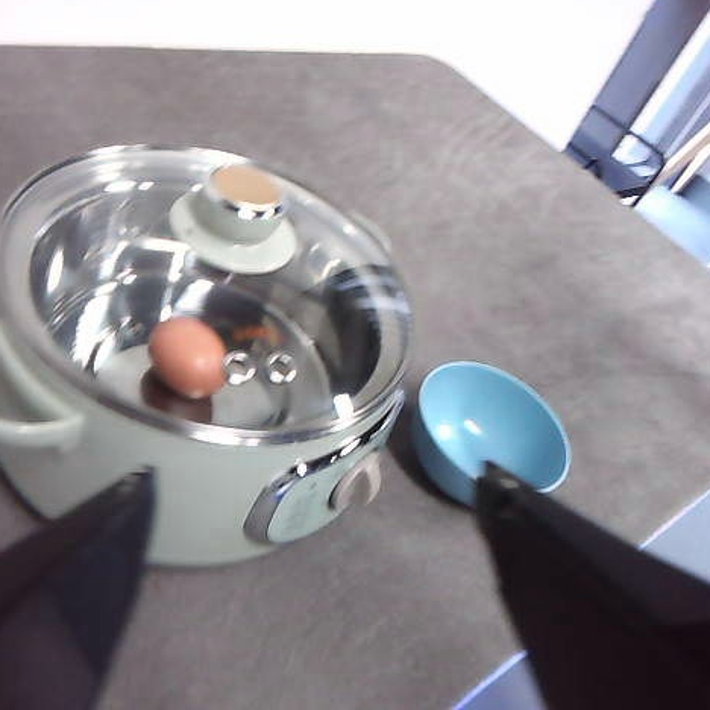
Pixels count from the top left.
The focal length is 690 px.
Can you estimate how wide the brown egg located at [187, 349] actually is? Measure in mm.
42

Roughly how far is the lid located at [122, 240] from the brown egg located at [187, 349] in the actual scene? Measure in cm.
8.5

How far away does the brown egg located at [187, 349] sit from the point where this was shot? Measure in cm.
41.8

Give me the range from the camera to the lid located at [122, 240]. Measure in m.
0.438

